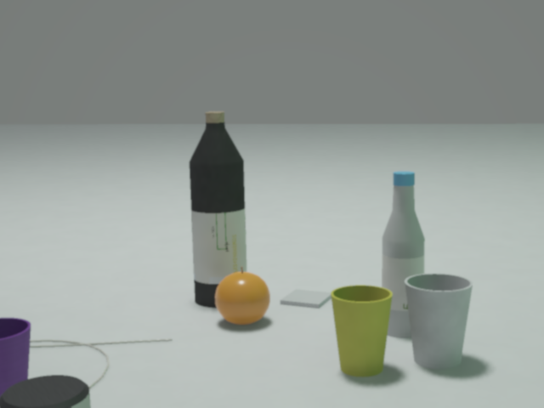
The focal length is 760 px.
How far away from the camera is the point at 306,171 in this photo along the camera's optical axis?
2.872 meters

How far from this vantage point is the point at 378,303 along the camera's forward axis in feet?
2.969

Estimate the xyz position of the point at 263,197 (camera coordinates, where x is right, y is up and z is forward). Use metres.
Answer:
(-0.027, 0.019, 2.287)

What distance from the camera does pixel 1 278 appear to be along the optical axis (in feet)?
4.700

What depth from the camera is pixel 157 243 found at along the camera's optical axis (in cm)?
169.6

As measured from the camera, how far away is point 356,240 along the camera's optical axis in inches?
66.27

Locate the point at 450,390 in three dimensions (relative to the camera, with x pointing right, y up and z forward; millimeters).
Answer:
(210, -219, 883)

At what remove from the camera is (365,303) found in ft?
2.956

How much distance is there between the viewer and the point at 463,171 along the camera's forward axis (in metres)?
2.778

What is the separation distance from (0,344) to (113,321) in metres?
0.361

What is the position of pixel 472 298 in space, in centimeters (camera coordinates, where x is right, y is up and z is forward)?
(32.9, -15.6, 123.3)

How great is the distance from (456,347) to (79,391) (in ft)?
1.627

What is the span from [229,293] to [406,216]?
0.281 metres

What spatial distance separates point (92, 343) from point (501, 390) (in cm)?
55.2

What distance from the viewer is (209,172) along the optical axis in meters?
1.182

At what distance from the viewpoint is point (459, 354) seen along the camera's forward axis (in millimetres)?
951
